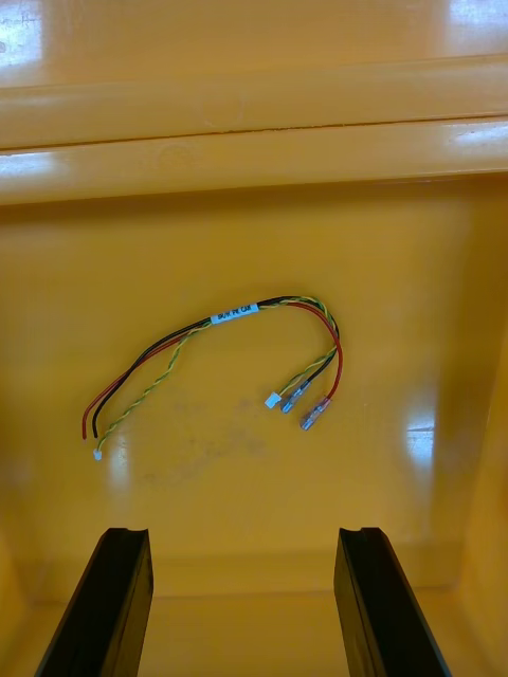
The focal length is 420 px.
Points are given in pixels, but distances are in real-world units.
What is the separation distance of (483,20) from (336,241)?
3.93 inches

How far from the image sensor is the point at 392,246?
0.196m

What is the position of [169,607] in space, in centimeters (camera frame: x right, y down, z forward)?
(-5.2, 18.7, 28.7)

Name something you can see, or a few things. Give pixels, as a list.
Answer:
- bin cable [235,313]

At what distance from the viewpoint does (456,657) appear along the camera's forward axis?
250 mm

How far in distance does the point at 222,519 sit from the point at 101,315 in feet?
0.485

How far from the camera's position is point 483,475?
24.7cm

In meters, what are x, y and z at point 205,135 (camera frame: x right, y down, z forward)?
(-0.011, -0.058, 0.120)

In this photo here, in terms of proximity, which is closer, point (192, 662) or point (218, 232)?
point (218, 232)

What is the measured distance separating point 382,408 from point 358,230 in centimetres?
9.9

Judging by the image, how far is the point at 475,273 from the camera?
0.202 metres

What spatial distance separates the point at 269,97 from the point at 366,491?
8.71 inches

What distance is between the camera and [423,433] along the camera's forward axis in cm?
23.7

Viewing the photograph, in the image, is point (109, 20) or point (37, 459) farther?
point (37, 459)

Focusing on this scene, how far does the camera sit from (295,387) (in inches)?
8.77

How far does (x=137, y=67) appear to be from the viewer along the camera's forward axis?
16.7 centimetres

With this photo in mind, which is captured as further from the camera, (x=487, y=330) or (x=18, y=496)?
(x=18, y=496)

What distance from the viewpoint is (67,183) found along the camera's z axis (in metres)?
0.125
